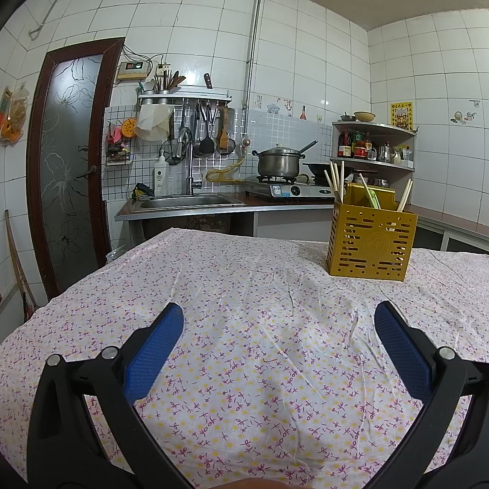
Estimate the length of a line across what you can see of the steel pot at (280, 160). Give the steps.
Physical size: about 17.7 cm
Edges: (284, 146), (288, 177)
Size in the image = sqrt((288 - 284)^2 + (177 - 146)^2) = 31 px
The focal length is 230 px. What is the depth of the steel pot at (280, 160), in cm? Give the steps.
Distance from the camera = focal length * physical size / size in the image = 230 * 17.7 / 31 = 131.3 cm
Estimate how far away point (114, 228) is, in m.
1.22
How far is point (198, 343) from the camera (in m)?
0.22
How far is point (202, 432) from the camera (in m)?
0.12
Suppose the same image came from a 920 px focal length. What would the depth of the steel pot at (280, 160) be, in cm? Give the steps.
Distance from the camera = focal length * physical size / size in the image = 920 * 17.7 / 31 = 525.3 cm
